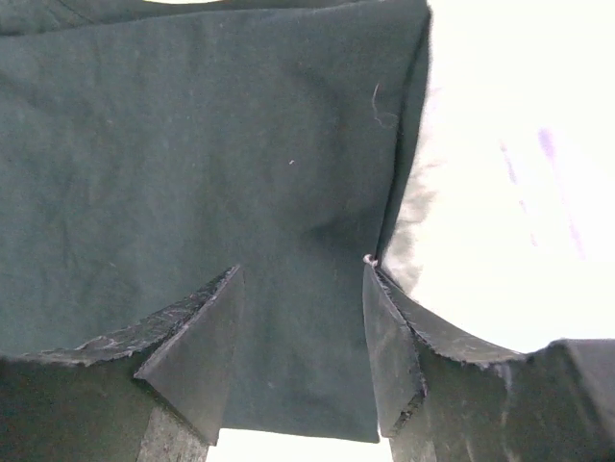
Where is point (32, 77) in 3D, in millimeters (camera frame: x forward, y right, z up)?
(225, -171, 91)

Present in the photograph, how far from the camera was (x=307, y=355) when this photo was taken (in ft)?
0.737

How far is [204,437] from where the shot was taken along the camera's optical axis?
9.8 centimetres

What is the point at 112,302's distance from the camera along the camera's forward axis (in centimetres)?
24.3

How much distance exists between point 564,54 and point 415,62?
0.222 ft

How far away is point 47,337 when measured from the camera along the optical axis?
0.844 ft

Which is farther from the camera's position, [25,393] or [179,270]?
[179,270]

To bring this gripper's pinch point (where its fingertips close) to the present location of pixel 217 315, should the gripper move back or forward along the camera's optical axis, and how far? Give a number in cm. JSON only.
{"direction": "back", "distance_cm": 3.9}

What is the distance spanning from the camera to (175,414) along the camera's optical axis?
0.079 meters

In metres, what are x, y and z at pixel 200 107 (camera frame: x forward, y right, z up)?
(0.210, -0.064, 0.068)

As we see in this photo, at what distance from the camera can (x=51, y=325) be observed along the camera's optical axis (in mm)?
255

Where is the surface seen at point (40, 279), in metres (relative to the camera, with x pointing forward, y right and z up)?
(0.250, -0.183, -0.034)

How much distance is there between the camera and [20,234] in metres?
0.246

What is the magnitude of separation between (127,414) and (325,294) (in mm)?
160

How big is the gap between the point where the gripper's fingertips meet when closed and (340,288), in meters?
0.069

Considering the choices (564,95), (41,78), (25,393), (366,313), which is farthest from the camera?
(41,78)

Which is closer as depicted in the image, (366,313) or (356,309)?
(366,313)

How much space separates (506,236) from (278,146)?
0.422 feet

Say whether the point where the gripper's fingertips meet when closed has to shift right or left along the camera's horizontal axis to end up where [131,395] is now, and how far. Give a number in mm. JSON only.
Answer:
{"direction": "left", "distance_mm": 24}

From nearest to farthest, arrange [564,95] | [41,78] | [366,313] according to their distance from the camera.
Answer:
[366,313] < [564,95] < [41,78]

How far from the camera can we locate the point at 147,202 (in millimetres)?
226

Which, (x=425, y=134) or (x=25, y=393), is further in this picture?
(x=425, y=134)

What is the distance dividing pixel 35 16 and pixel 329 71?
178 millimetres

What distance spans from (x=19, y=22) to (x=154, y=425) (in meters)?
0.262

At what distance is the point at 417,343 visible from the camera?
77mm

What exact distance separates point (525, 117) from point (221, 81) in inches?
6.20

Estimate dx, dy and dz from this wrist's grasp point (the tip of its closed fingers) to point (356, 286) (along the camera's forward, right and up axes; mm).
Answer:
(63, 28, -14)
